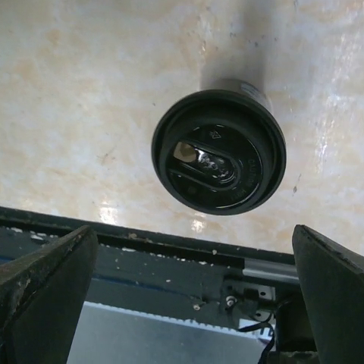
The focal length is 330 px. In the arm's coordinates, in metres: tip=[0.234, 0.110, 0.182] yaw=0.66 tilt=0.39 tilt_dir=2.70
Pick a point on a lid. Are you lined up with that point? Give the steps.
Lid: at (219, 151)
Going straight down, the gripper lands at: (216, 164)
Gap right in the picture: about 0.002 m
Gap up in the picture: about 0.010 m
Picture right, in the arm's axes = (cos(yaw), sin(yaw)) = (cos(0.66), sin(0.66)) = (0.790, 0.613)
Picture up, in the arm's axes = (-sin(yaw), cos(yaw)) = (-0.613, 0.790)
Move = gap right * picture right + gap up * picture up = 0.002 * (0.790, 0.613) + 0.010 * (-0.613, 0.790) = (-0.005, 0.009) m
Target = tip + move = (0.234, 0.110) + (-0.005, 0.009) = (0.229, 0.119) m
Length of the move = sqrt((-0.005)^2 + 0.009^2) = 0.010 m
Lined up (within 0.02 m)? 0.010 < 0.02, so yes
